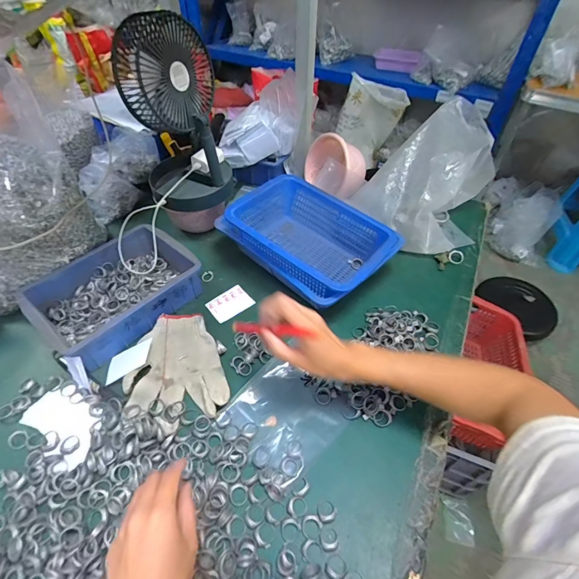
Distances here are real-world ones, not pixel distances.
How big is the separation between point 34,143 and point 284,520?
2.155 ft

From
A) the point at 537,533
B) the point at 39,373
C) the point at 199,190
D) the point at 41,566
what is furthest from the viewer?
the point at 199,190

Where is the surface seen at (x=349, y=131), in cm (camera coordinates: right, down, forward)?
(34.9, -92.0, 199.5)

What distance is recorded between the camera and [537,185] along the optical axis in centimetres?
190.0

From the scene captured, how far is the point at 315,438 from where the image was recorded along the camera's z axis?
458 millimetres

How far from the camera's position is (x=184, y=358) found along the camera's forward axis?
53.4 centimetres

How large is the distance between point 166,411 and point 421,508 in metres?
0.346

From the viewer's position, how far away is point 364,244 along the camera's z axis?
0.660 m

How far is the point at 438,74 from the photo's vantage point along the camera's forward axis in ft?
6.923

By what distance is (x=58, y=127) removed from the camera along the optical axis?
804 millimetres

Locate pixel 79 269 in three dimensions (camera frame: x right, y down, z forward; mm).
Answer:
(-371, -36, 606)

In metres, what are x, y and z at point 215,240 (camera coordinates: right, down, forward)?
(-0.158, -0.105, 0.733)

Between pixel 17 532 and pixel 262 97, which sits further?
pixel 262 97

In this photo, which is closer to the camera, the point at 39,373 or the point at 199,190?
the point at 39,373

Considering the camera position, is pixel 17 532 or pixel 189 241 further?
pixel 189 241

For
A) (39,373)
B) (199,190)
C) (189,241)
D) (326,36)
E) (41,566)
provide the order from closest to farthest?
1. (41,566)
2. (39,373)
3. (199,190)
4. (189,241)
5. (326,36)

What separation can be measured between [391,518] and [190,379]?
1.053 ft

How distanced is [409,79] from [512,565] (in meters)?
2.661

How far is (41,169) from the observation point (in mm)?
544

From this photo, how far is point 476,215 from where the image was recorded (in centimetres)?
77.6

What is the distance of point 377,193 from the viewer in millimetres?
710

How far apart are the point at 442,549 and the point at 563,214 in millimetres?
1781

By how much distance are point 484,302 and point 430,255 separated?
57.3 cm
